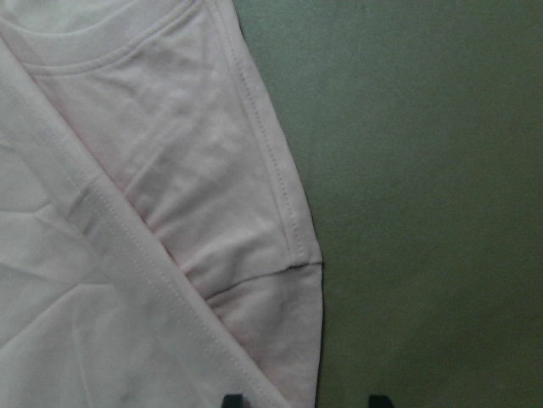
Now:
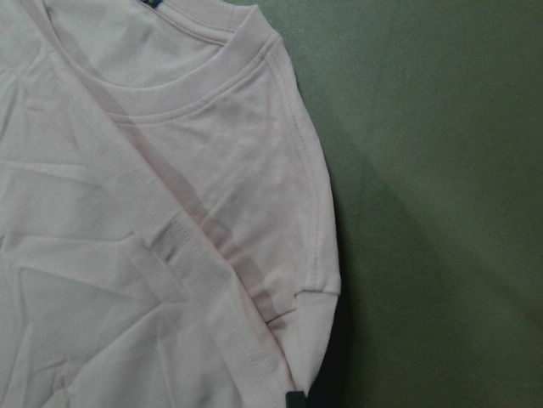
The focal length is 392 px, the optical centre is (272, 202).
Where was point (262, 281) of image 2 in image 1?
[193, 257]
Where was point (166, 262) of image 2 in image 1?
[85, 235]
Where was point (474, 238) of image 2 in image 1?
[443, 207]
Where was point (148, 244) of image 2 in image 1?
[65, 214]
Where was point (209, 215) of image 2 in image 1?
[135, 181]
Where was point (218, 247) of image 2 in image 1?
[144, 218]
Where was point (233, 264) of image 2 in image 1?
[161, 238]
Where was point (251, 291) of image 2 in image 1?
[183, 267]
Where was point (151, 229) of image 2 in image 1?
[67, 197]
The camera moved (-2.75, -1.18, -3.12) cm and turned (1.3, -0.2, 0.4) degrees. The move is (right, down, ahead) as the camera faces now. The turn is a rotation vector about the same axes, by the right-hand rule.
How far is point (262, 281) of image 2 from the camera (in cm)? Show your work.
Same point in image 1: (193, 257)
Lens distortion: small
Corrected for the turn = (193, 257) rotated by (-1.3, 0.2, -0.4) degrees = (195, 267)
Shift in x = 195 − 262 = -67 px
Pixels from centre = 195 − 272 = -77 px
Depth = (focal length × move right − pixels from centre × move ahead) / shift = (392 × (-2.75) − (-77) × (-3.12)) / (-67) = (-1078 − 240.24) / (-67) = -1318.24 / (-67) = 19.7 cm
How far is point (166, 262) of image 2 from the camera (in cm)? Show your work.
Same point in image 1: (85, 235)
Lens distortion: small
Corrected for the turn = (85, 235) rotated by (-1.3, 0.2, -0.4) degrees = (87, 245)
Shift in x = 87 − 166 = -79 px
Pixels from centre = 87 − 272 = -185 px
Depth = (focal length × move right − pixels from centre × move ahead) / shift = (392 × (-2.75) − (-185) × (-3.12)) / (-79) = (-1078 − 577.2) / (-79) = -1655.2 / (-79) = 21.0 cm
